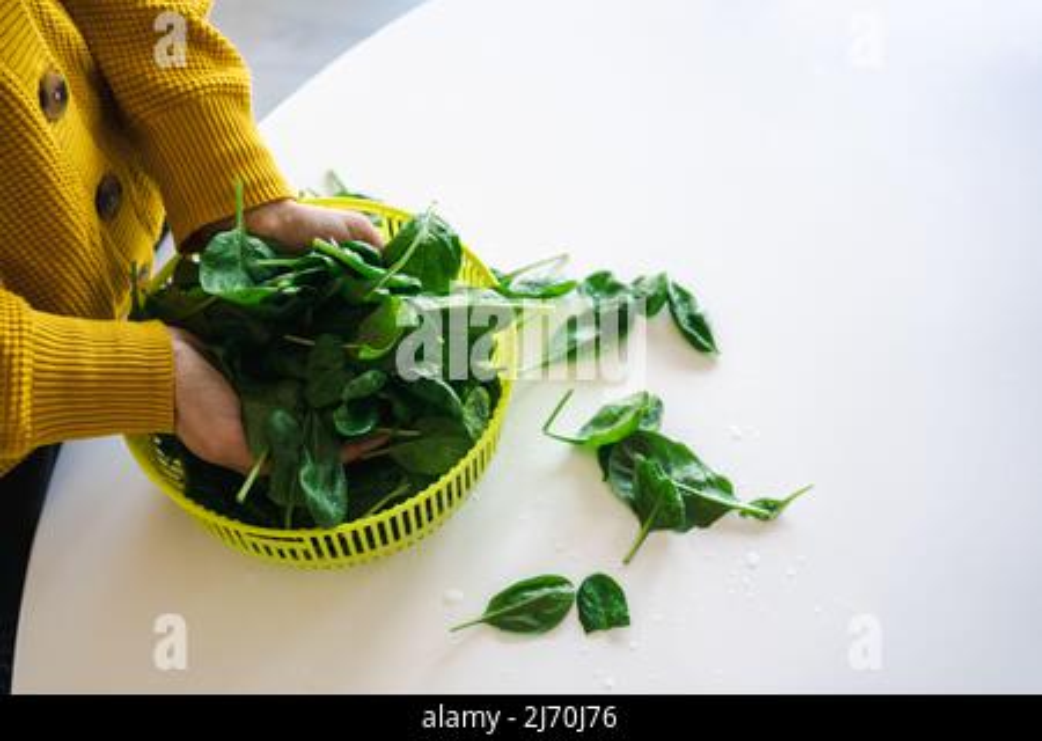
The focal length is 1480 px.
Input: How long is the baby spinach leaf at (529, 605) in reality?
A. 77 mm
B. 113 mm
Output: A
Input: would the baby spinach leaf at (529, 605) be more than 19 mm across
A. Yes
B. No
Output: A
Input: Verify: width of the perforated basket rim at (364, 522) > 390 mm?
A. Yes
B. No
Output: B
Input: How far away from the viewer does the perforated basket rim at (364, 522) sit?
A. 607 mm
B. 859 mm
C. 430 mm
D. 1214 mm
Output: B
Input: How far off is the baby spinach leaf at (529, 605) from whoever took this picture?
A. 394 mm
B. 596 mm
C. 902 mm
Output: C
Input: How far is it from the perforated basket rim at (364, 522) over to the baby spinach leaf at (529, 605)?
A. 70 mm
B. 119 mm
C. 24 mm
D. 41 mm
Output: B
